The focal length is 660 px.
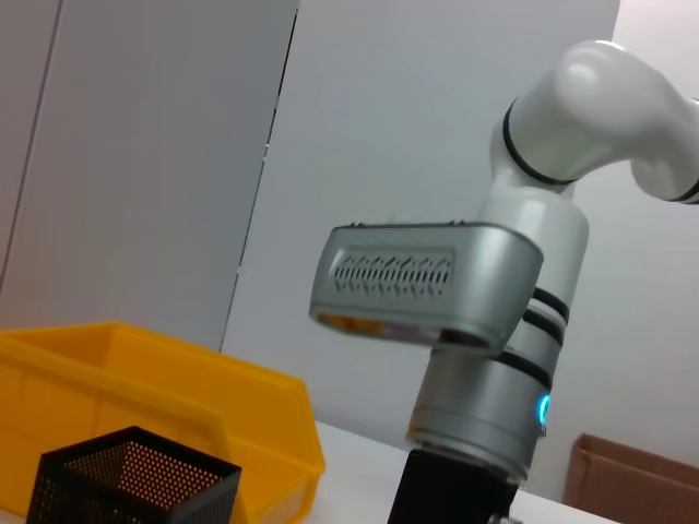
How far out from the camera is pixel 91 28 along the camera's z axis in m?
0.545

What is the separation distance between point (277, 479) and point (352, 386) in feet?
1.188

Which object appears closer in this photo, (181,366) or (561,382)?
(181,366)

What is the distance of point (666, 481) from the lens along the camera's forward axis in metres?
2.298

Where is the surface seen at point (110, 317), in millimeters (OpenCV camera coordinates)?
(-229, 52, 662)

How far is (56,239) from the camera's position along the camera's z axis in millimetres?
564

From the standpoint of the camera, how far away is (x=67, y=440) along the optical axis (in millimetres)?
448

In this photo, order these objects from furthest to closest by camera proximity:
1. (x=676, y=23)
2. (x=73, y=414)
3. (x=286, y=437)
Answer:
(x=676, y=23) → (x=286, y=437) → (x=73, y=414)

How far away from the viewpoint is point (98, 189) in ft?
1.968

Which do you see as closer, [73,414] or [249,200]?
[73,414]

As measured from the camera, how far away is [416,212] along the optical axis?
0.866m

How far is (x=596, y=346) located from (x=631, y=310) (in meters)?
0.192

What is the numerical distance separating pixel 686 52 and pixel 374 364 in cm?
210.7

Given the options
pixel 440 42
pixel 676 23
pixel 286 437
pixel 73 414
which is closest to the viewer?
pixel 73 414

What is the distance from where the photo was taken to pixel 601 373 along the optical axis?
8.654ft

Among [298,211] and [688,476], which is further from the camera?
[688,476]

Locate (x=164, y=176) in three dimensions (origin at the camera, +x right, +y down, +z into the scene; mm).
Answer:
(-184, -92, 692)

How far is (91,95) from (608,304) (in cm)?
243.3

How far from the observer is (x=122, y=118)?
60.8cm

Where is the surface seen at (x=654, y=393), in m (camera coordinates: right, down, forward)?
(1.211, 0.499, 2.604)

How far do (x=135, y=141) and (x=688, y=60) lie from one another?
233.4cm

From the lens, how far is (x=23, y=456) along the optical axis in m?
0.462

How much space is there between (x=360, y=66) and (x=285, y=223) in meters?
0.231
